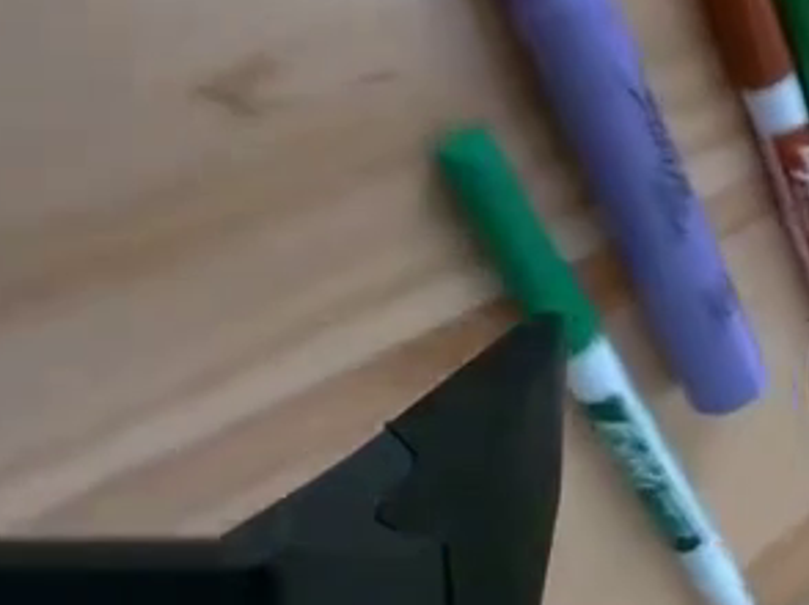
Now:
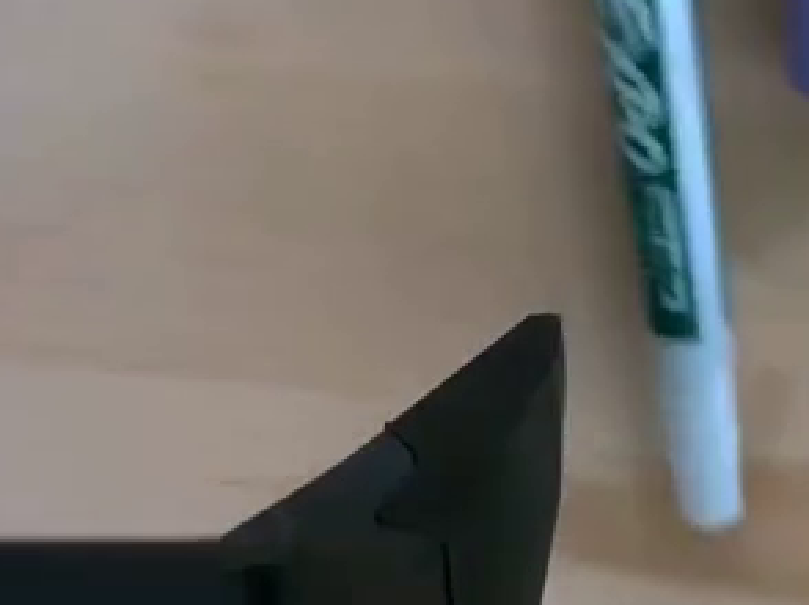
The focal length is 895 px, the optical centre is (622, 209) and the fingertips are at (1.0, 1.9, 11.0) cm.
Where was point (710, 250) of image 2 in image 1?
[691, 502]
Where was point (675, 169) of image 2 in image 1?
[665, 480]
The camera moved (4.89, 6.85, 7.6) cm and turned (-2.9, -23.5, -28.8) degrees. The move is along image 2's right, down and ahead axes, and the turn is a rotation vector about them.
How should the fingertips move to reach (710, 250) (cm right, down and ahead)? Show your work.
Same point in image 1: (691, 502)
Lens distortion: small
Without the rotation = (691, 502) rotated by (2.9, 23.5, 28.8) degrees = (914, 568)
Disparity in y = 568 − 250 = 318 px
Pixels from centre = 568 − 209 = 359 px
Depth = (focal length × move down − pixels from centre × move ahead) ÷ disparity = (895 × 6.85 − 359 × 7.6) ÷ 318 = (6130.75 − 2728.4) ÷ 318 = 3402.35 ÷ 318 = 10.7 cm
Right of the camera = (x − centre x) × depth ÷ focal length = (710 − 622) × 10.7 ÷ 895 = 1.1 cm
Down from the camera = (y − centre y) × depth ÷ focal length = (250 − 209) × 10.7 ÷ 895 = 0.5 cm
From the fingertips = (right, down, depth) − fingertips = (1.1, 0.5, 10.7) − (1.0, 1.9, 11.0) = (0.1, -1.4, -0.3) cm
Would closing now pinch that exact spot? maybe
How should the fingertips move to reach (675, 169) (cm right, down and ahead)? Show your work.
Same point in image 1: (665, 480)
Lens distortion: small
Without the rotation = (665, 480) rotated by (2.9, 23.5, 28.8) degrees = (900, 532)
Disparity in y = 532 − 169 = 363 px
Pixels from centre = 532 − 209 = 323 px
Depth = (focal length × move down − pixels from centre × move ahead) ÷ disparity = (895 × 6.85 − 323 × 7.6) ÷ 363 = (6130.75 − 2454.8) ÷ 363 = 3675.95 ÷ 363 = 10.1 cm
Right of the camera = (x − centre x) × depth ÷ focal length = (675 − 622) × 10.1 ÷ 895 = 0.6 cm
Down from the camera = (y − centre y) × depth ÷ focal length = (169 − 209) × 10.1 ÷ 895 = -0.5 cm
From the fingertips = (right, down, depth) − fingertips = (0.6, -0.5, 10.1) − (1.0, 1.9, 11.0) = (-0.4, -2.4, -0.9) cm
Would closing now pinch that exact spot? no
